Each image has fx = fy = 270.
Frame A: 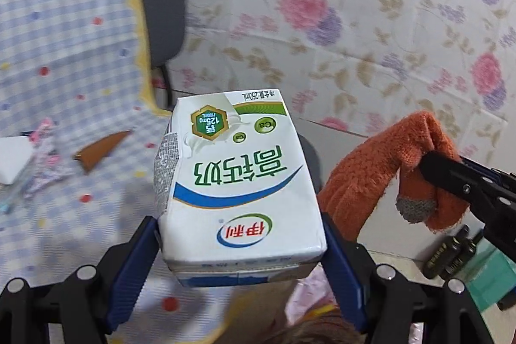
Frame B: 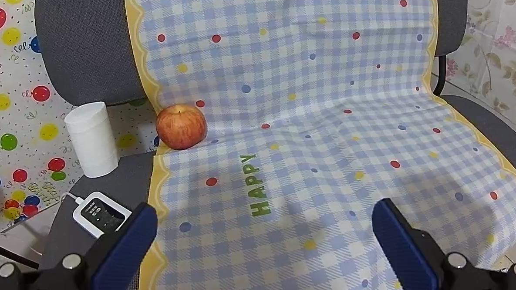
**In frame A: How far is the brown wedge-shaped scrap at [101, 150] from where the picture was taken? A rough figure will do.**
Roughly 362 mm.

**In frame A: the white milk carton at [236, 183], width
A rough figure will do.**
I'd put it at 71 mm.

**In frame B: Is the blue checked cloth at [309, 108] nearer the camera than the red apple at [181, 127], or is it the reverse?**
The red apple is in front.

